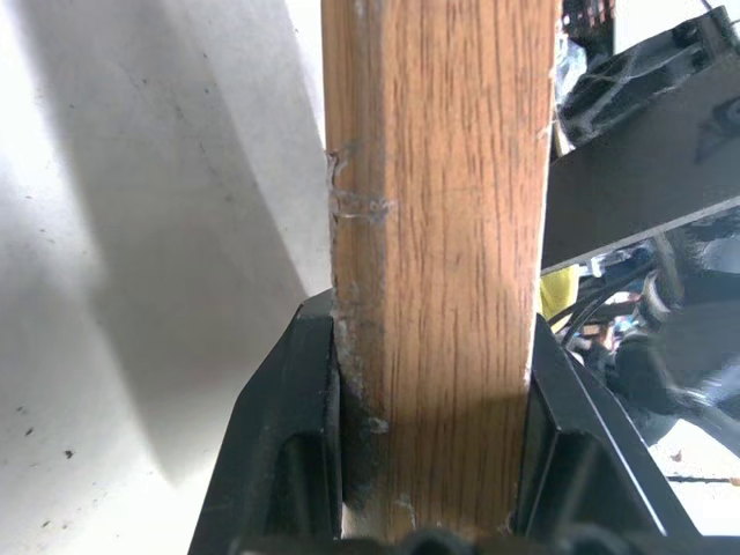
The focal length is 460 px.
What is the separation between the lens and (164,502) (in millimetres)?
107

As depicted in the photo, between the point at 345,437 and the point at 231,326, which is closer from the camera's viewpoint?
the point at 345,437

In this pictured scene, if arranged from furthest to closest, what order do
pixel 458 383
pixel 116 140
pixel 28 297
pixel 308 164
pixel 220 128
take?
pixel 308 164 → pixel 220 128 → pixel 116 140 → pixel 28 297 → pixel 458 383

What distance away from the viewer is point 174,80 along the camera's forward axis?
13.2cm

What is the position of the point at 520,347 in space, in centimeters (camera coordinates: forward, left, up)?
(6.1, -2.0, -0.9)

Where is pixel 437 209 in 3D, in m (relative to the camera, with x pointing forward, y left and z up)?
(0.056, -0.008, 0.008)

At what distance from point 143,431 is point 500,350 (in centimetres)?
8.7

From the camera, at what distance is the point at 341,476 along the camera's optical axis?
2.61 inches

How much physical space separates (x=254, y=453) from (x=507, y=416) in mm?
34

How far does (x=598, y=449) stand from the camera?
0.06 m

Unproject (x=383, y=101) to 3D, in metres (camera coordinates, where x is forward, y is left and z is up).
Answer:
(0.053, -0.002, 0.021)

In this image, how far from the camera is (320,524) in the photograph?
0.198 ft

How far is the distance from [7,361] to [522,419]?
0.09m

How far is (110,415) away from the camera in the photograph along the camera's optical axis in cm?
10.0

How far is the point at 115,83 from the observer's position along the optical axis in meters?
0.12

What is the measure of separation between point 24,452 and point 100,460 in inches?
0.57

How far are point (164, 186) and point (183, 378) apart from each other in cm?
5.2

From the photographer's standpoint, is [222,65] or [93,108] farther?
[222,65]

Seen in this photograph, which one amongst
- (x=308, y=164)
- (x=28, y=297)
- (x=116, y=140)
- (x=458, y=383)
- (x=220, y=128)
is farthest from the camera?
(x=308, y=164)

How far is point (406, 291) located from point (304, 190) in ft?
0.42

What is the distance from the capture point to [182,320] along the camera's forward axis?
0.12 m

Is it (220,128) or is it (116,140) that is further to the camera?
(220,128)

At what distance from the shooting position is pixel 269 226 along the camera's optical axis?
0.16 metres
